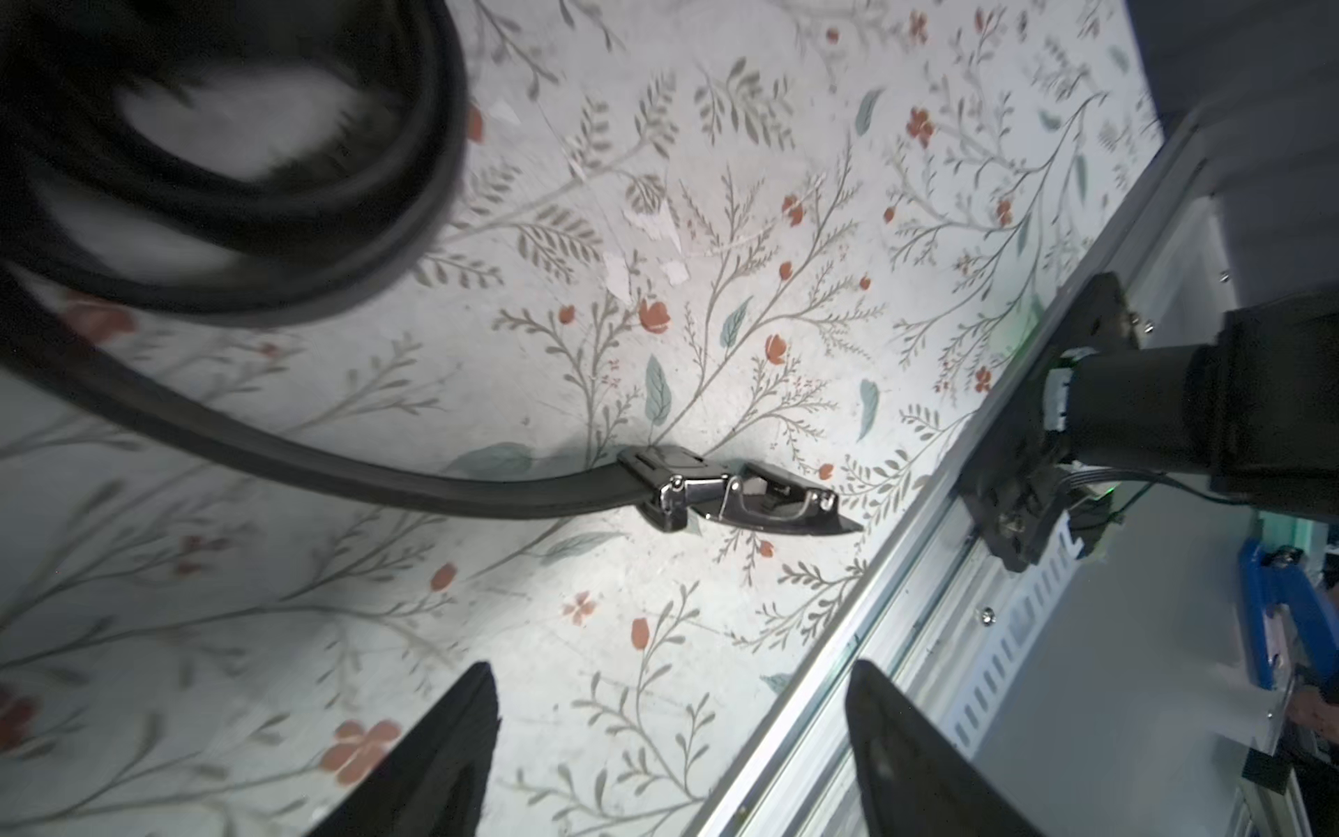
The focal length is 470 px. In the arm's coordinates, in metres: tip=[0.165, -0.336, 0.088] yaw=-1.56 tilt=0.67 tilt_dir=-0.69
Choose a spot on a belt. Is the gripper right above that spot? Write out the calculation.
Belt: pixel (362, 471)
Where the gripper would land: (571, 583)
Offset right in the picture ≈ -0.061 m
Offset up in the picture ≈ 0.038 m
Picture right, in the arm's axes = (cos(yaw), sin(yaw)) = (cos(-1.56), sin(-1.56)) = (0.011, -1.000)
Picture up, in the arm's axes = (-sin(yaw), cos(yaw)) = (1.000, 0.011)
Move = offset right × picture right + offset up × picture up = -0.061 × (0.011, -1.000) + 0.038 × (1.000, 0.011) = (0.037, 0.061) m
New position = tip + move = (0.165, -0.336) + (0.037, 0.061) = (0.202, -0.275) m
Length of the move = √(0.037² + 0.061²) = 0.071 m
Lined up (within 0.02 m)? 0.071 ≥ 0.02, so no
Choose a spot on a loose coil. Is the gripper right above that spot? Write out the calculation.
Loose coil: pixel (216, 180)
Where the gripper would land: (571, 583)
Offset right in the picture ≈ -0.093 m
Offset up in the picture ≈ 0.107 m
Picture right, in the arm's axes = (cos(yaw), sin(yaw)) = (cos(-1.56), sin(-1.56)) = (0.011, -1.000)
Picture up, in the arm's axes = (-sin(yaw), cos(yaw)) = (1.000, 0.011)
Move = offset right × picture right + offset up × picture up = -0.093 × (0.011, -1.000) + 0.107 × (1.000, 0.011) = (0.106, 0.094) m
New position = tip + move = (0.165, -0.336) + (0.106, 0.094) = (0.271, -0.242) m
Length of the move = √(0.106² + 0.094²) = 0.142 m
Lined up (within 0.02 m)? 0.142 ≥ 0.02, so no
